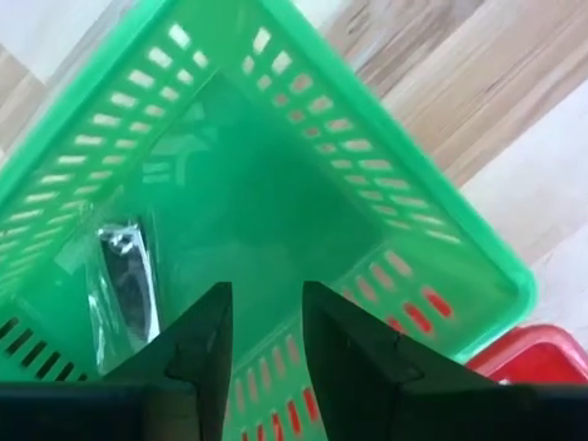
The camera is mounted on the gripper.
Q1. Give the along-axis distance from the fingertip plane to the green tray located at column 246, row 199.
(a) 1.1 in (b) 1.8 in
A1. b

